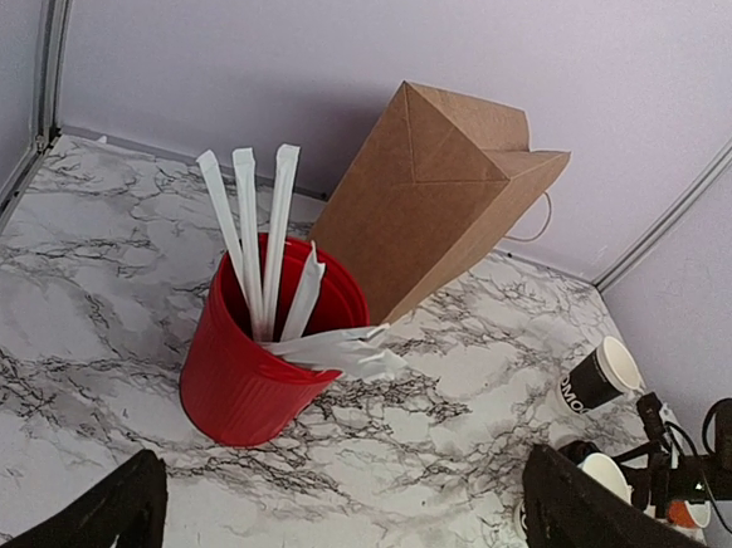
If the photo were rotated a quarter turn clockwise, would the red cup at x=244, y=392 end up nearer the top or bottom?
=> top
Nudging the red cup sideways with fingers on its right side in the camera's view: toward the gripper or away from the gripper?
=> away from the gripper
